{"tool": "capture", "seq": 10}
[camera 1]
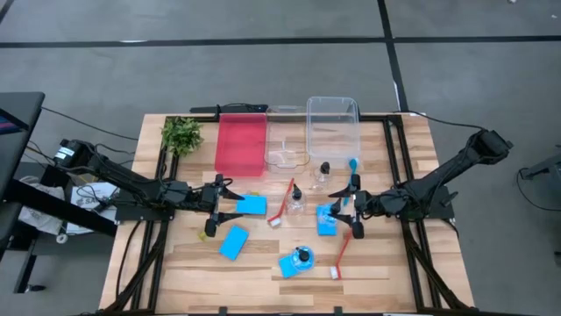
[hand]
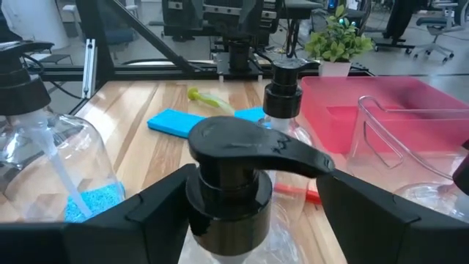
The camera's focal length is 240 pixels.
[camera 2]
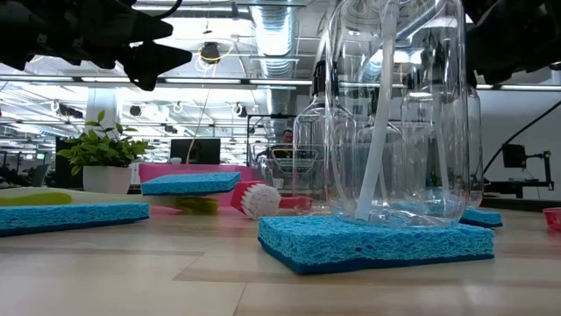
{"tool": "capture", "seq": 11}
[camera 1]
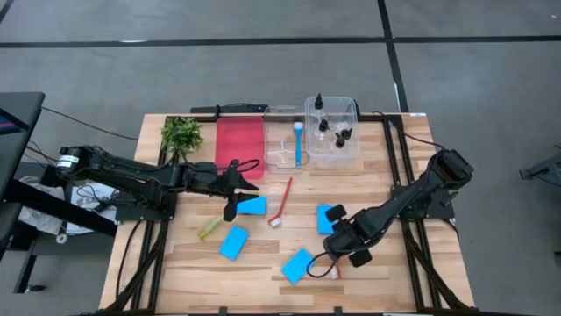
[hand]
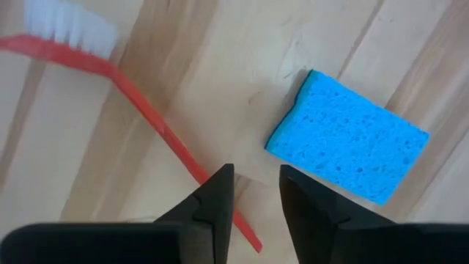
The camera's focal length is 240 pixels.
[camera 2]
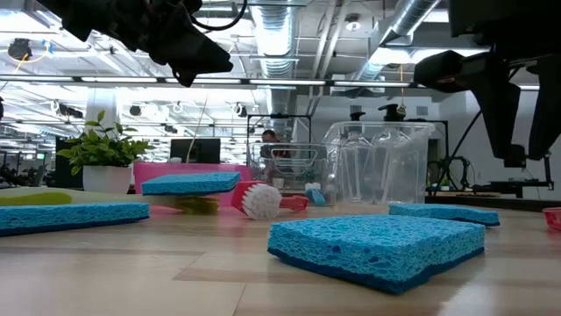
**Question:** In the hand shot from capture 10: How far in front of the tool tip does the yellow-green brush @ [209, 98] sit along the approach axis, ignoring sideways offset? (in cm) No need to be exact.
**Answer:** 42cm.

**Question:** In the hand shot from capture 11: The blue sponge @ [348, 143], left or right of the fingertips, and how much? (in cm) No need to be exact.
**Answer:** Right: 7cm.

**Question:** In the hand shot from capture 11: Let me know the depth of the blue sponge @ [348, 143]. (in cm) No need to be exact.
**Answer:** 17cm.

